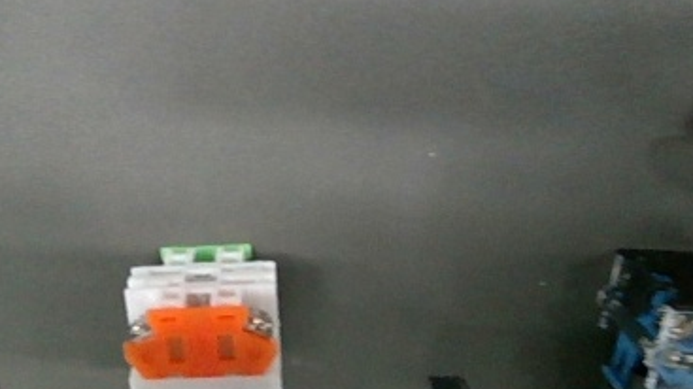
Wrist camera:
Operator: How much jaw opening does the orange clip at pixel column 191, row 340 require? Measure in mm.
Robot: 18
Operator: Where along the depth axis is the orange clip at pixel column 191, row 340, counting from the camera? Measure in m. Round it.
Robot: 0.18
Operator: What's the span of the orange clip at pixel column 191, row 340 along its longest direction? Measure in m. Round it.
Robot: 0.04
